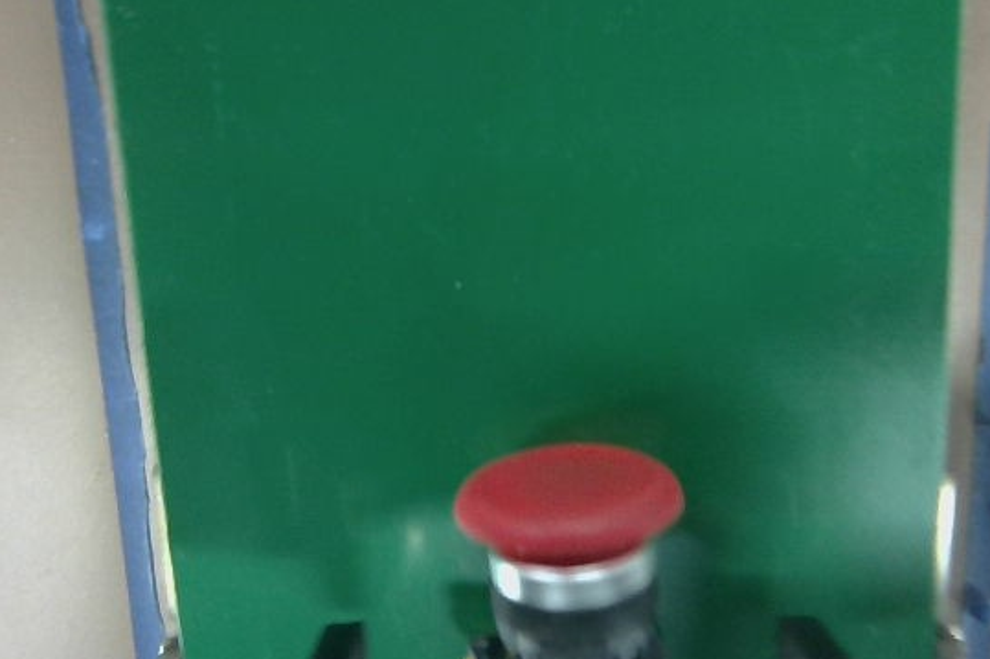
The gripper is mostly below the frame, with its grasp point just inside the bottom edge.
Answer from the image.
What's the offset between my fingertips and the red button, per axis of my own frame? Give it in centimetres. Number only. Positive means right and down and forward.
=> -0.1, -3.4, -1.5
